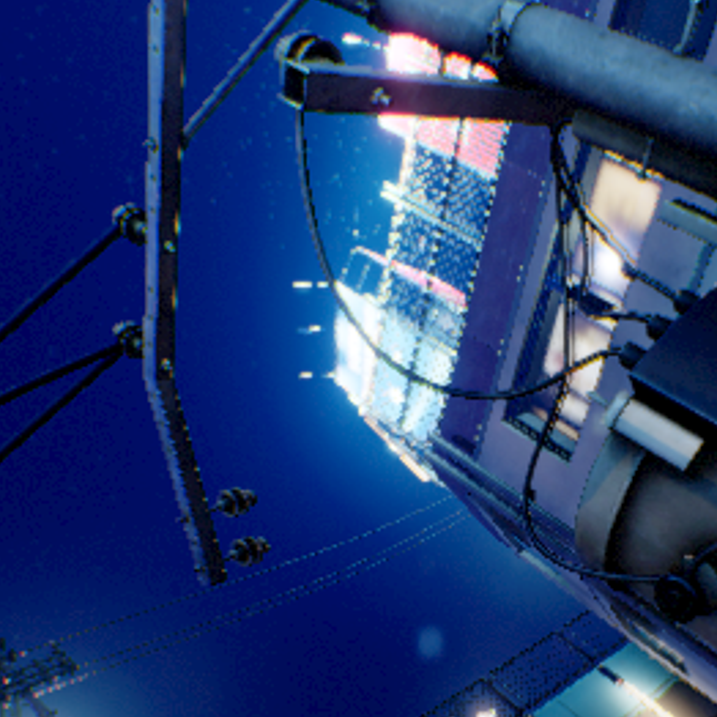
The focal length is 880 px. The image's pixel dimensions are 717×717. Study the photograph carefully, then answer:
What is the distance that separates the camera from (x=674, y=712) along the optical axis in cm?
1706

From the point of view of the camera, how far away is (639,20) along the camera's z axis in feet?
43.7

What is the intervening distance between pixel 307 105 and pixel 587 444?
12.9 m

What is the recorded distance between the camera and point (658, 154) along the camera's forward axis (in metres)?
2.46

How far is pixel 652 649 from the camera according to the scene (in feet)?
53.6

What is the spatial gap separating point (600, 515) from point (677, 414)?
352 millimetres

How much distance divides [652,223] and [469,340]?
4.31 meters

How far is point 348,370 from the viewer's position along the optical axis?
70.1ft

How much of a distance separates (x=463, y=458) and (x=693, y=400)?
47.2 ft

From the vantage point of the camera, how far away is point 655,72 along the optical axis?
225cm

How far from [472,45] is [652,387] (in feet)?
4.01

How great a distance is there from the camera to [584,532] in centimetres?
223

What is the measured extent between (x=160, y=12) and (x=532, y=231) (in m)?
11.5

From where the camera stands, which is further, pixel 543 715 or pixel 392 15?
pixel 543 715

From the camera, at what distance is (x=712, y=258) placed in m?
12.1

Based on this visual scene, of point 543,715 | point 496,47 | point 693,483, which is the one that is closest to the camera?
point 693,483

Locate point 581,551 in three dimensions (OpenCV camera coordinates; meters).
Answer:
(0.62, 0.53, 2.30)

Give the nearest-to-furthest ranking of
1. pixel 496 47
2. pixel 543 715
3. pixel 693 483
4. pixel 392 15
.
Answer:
pixel 693 483 → pixel 496 47 → pixel 392 15 → pixel 543 715

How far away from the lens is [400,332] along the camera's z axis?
1927 cm

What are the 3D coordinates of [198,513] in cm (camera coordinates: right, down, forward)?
(-72, 76, 430)

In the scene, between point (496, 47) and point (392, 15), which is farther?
point (392, 15)

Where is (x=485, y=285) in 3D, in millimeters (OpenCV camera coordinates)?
(2307, -1192, 15550)
